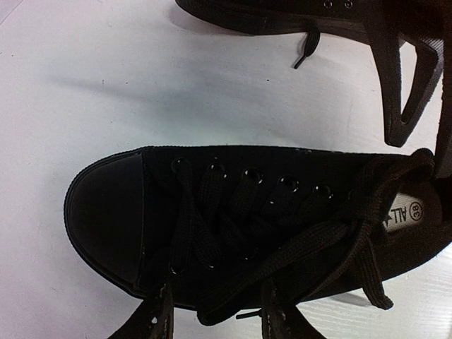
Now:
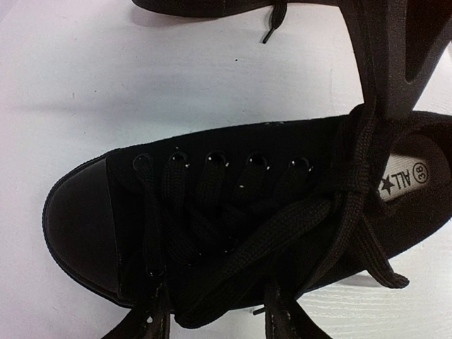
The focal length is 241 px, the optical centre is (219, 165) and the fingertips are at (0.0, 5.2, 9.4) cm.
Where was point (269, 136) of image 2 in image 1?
[299, 162]
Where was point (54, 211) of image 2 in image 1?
[80, 196]
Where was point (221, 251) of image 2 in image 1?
[242, 258]
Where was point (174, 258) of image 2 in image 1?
[200, 258]
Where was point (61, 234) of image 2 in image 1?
[85, 220]
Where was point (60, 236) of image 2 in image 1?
[83, 221]
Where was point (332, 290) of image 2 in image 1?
[324, 304]
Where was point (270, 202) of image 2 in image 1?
[294, 219]
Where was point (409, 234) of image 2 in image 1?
[400, 263]
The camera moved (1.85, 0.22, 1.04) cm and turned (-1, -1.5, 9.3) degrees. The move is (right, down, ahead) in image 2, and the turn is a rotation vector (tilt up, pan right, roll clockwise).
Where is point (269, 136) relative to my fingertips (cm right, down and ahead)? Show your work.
Same point in image 1: (299, 162)
Lens distortion: small
Corrected for the turn = (299, 162) rotated by (1, 1.5, -9.3) degrees = (304, 144)
Disparity in x = 304 - 269 = 35 px
Pixels from centre = 304 - 219 = 85 px
Depth = (focal length × move right - pixels from centre × move ahead) / disparity = (241 × 1.85 - 85 × 1.04) / 35 = (445.85 - 88.4) / 35 = 357.45 / 35 = 10.2 cm
Right of the camera = (x - centre x) × depth / focal length = (269 - 219) × 10.2 / 241 = 2.1 cm
Down from the camera = (y - centre y) × depth / focal length = (136 - 165) × 10.2 / 241 = -1.2 cm
From the fingertips = (right, down, depth) - fingertips = (2.1, -1.2, 10.2) - (0.0, 5.2, 9.4) = (2.1, -6.4, 0.8) cm
Would closing now pinch that exact spot? no
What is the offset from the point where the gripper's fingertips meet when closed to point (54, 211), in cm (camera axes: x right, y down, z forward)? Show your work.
Same point in image 1: (80, 196)
Lens distortion: too large to triangulate
Estimated depth ≈ 10.1 cm
Right of the camera ≈ -8.4 cm
Down from the camera ≈ 2.4 cm
From the fingertips = (right, down, depth) - fingertips = (-8.4, 2.4, 10.1) - (0.0, 5.2, 9.4) = (-8.4, -2.8, 0.7) cm
Would closing now pinch that exact spot? no
